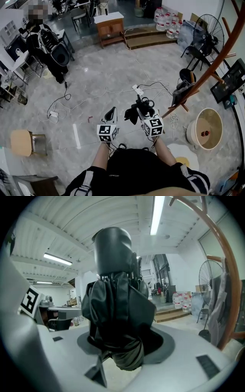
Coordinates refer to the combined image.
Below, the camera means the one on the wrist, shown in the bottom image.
farther object (point 84,320 | point 92,259):
point 84,320
real distance point 72,276 to point 161,271 (m):
7.29
point 172,297 camera range (m):
2.30
